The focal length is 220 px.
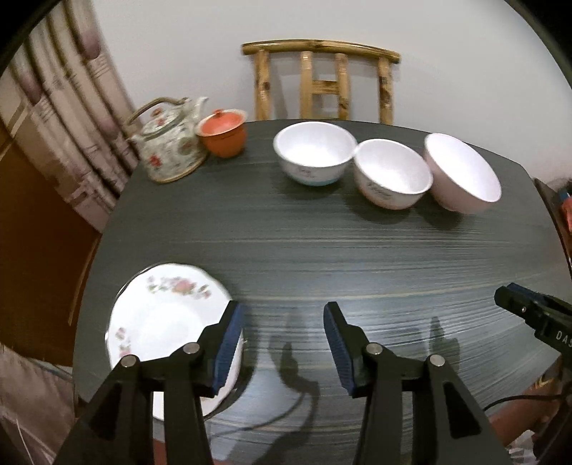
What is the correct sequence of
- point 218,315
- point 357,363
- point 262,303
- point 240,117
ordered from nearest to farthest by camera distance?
1. point 357,363
2. point 218,315
3. point 262,303
4. point 240,117

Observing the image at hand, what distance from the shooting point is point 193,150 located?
0.343m

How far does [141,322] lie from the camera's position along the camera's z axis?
21.7cm

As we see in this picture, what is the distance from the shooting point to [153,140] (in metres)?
0.294

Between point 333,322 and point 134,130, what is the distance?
420 mm

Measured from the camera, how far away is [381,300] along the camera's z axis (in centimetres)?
23.7

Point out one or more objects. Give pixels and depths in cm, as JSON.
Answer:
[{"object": "white floral plate", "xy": [160, 322], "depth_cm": 22.1}, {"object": "orange lidded cup", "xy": [223, 135], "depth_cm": 31.1}, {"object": "bamboo chair", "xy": [321, 82], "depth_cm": 44.9}, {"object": "flowered teapot", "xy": [168, 147], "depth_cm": 30.8}]

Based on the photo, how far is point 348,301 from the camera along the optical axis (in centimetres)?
24.1

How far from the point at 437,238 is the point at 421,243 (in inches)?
1.35

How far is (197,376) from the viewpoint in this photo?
0.064 m

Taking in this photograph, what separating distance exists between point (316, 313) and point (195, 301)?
0.136m

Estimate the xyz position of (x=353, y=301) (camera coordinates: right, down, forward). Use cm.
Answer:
(8.2, 6.4, 24.0)

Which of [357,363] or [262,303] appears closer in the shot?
[357,363]

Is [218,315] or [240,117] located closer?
[218,315]

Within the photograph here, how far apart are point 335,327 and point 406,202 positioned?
9.07 inches

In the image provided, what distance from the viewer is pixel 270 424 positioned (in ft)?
0.587

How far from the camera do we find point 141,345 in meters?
0.204

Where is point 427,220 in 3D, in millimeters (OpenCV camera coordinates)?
(224, -41, 284)
